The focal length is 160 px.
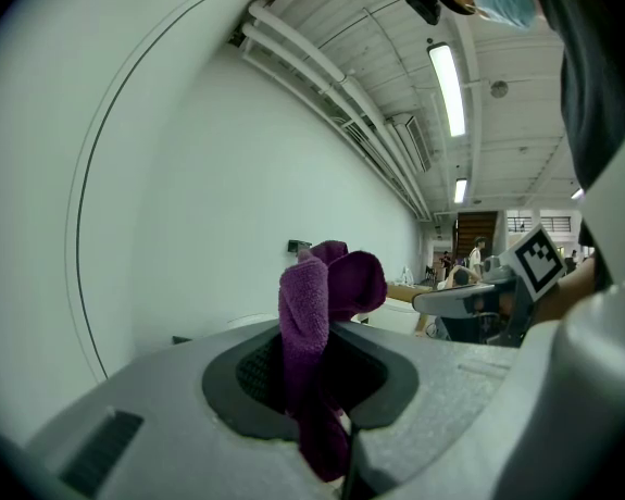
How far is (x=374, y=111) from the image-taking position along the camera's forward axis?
4.610 ft

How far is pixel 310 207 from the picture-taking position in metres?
1.507

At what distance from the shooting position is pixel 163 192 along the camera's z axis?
2.242ft

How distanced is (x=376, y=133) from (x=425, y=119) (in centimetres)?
75.1

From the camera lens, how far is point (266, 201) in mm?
1183

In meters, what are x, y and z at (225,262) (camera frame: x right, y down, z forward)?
(-0.567, 0.087, 0.996)

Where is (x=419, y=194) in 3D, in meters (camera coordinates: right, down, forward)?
(2.314, -1.182, 3.080)

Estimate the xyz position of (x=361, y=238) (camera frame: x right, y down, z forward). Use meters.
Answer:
(0.681, -0.155, 2.228)

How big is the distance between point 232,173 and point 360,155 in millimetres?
1937

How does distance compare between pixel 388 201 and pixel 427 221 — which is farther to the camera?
pixel 427 221

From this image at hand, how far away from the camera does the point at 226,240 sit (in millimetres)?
992

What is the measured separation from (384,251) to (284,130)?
2.464 m

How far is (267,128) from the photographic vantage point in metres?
1.112

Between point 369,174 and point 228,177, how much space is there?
2131 millimetres

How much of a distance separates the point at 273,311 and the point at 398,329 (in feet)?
5.164

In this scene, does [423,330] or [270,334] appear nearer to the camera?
[270,334]

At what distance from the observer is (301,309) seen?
78mm

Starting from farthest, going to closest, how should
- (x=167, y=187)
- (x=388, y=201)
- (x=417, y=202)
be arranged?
1. (x=417, y=202)
2. (x=388, y=201)
3. (x=167, y=187)

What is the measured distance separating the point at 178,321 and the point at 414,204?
193.03 inches

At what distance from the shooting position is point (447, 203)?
389.8cm

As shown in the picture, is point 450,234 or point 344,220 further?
point 450,234

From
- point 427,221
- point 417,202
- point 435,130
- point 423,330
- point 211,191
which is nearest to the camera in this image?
point 211,191

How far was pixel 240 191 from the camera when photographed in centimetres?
102.8
